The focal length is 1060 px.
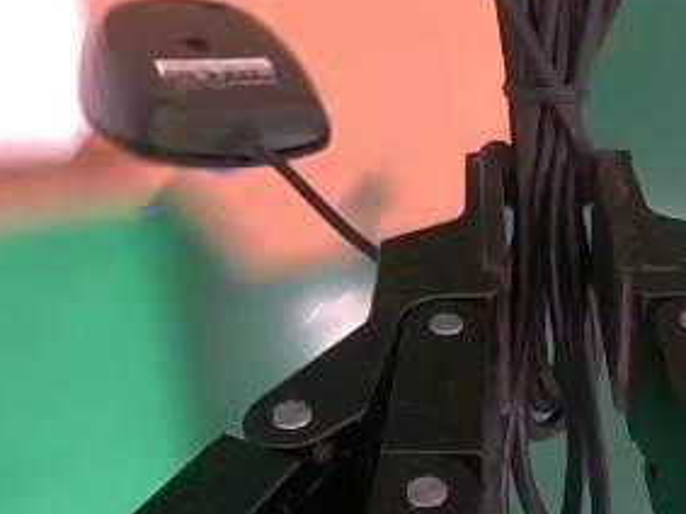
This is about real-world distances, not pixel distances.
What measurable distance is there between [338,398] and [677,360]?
0.034m

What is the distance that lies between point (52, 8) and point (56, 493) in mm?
206

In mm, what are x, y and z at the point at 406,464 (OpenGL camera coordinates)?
(6, -18, -94)

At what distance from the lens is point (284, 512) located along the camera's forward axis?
9.6cm

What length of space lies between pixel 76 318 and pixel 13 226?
1.87 inches

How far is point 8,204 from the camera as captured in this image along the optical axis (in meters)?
0.458

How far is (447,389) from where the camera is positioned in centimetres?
10.3

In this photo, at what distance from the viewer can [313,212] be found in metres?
0.497

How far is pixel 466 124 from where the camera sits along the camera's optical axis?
543 millimetres

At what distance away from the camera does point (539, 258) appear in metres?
0.149

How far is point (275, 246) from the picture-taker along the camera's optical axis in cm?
50.6

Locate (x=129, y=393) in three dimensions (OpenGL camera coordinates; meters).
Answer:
(-0.091, -0.059, -0.487)

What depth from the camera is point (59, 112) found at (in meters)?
0.472

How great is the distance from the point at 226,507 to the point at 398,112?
0.439m

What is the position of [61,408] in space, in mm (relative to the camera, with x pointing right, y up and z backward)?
(-116, -63, -470)

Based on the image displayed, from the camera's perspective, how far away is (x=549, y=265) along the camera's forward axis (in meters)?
0.148
